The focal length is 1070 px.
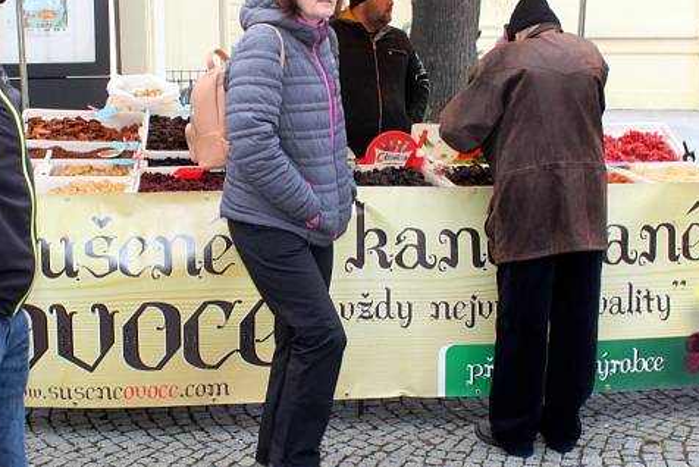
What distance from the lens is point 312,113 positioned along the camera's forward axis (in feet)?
11.2

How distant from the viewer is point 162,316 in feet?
14.2

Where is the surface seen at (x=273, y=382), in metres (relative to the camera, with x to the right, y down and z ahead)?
(-0.27, 0.52, 3.77)

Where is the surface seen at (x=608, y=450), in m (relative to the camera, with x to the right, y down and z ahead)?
(1.03, 0.86, 4.34)

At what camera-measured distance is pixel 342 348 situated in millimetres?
3570

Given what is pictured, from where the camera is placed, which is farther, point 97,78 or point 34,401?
point 97,78

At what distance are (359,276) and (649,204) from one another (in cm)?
130

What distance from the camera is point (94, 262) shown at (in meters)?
4.29

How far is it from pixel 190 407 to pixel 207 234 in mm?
859

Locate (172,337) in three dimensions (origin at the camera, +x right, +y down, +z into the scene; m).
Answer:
(-0.73, 0.42, 4.36)

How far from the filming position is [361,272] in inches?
176

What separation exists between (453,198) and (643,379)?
3.89 feet

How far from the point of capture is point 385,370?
179 inches

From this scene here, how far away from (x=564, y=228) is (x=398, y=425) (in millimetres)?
1158

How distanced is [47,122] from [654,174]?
3.12 meters

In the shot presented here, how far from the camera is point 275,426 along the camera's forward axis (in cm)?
377

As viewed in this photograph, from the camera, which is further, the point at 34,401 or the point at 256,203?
the point at 34,401

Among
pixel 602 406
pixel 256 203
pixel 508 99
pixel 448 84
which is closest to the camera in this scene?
pixel 256 203

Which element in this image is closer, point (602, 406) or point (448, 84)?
point (602, 406)

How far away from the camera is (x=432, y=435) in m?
4.47

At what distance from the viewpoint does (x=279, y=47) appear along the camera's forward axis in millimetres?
3343

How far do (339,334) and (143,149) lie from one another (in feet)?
6.63

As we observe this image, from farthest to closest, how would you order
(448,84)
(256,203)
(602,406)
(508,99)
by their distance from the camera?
(448,84) → (602,406) → (508,99) → (256,203)
